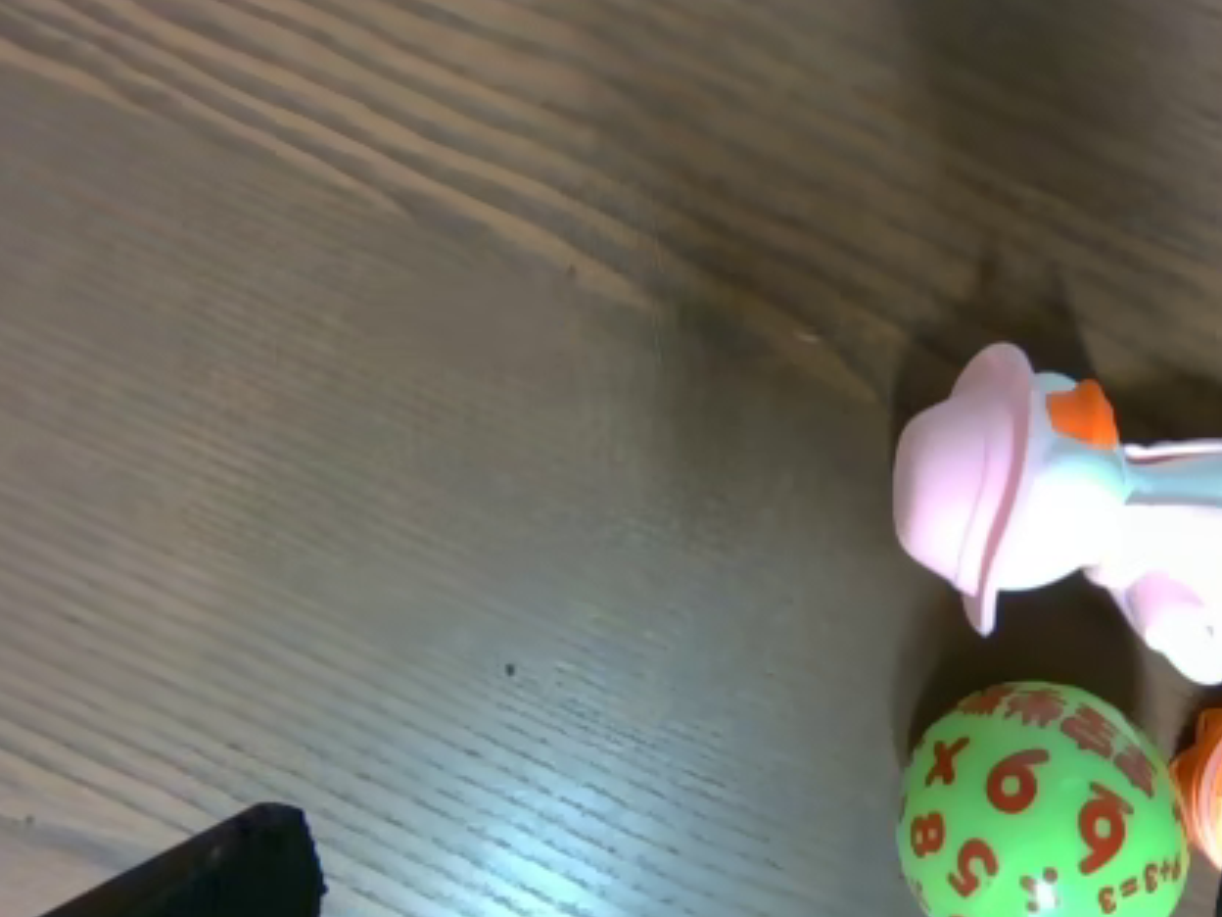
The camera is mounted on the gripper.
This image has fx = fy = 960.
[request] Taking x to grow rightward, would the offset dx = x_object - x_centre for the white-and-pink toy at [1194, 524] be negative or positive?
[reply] positive
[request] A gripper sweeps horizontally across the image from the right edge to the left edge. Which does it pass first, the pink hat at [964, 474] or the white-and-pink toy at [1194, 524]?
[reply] the white-and-pink toy
